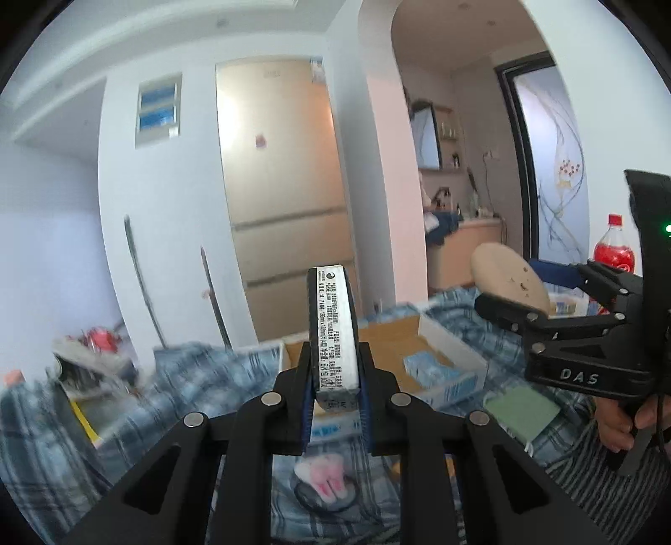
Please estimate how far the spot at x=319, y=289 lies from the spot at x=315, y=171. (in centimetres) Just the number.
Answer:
106.2
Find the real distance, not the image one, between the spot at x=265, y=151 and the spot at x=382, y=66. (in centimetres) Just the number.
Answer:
91.7
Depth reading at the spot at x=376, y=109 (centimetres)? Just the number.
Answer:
115.1
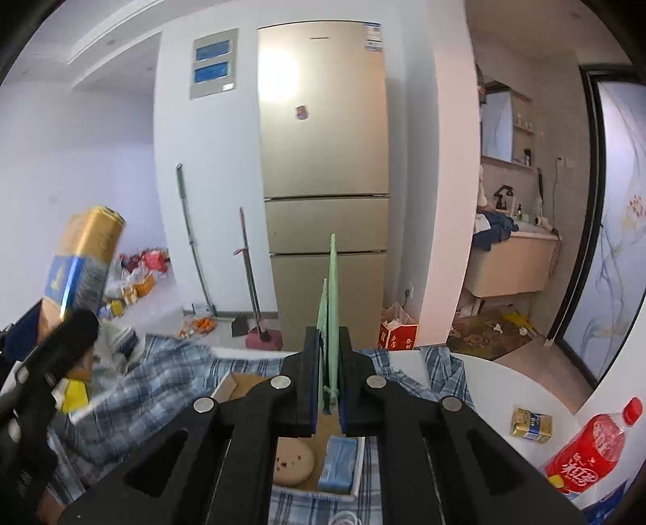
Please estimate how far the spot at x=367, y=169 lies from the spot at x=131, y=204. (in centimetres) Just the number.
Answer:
298.8
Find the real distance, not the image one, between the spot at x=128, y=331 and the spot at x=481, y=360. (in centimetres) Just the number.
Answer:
84.5
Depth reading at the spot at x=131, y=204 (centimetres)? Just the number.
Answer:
237.4
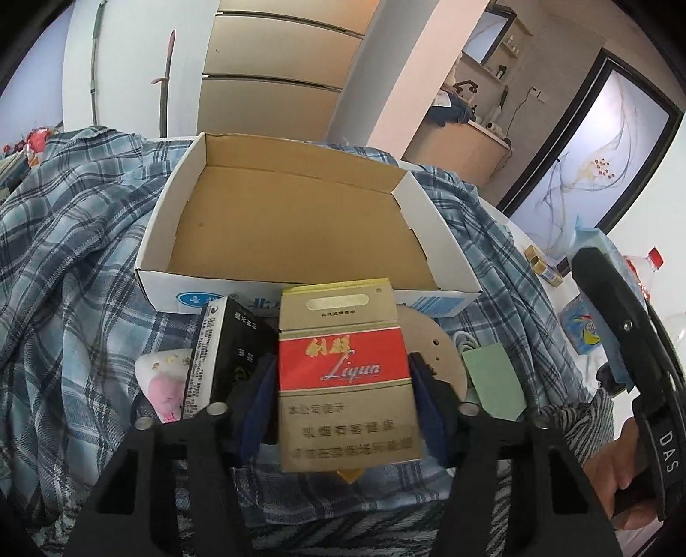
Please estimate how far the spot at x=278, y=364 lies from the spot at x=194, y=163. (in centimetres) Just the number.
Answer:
19.5
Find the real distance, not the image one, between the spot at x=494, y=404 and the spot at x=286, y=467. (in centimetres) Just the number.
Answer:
15.6
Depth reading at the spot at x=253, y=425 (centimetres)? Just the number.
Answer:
7.6
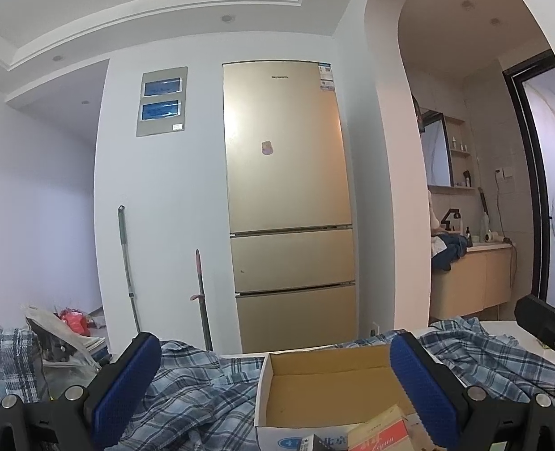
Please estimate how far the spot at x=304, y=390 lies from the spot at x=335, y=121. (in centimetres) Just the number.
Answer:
113.3
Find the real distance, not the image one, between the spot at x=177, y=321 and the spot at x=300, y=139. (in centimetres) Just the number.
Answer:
127.0
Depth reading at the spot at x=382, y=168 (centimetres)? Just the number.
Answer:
135.9
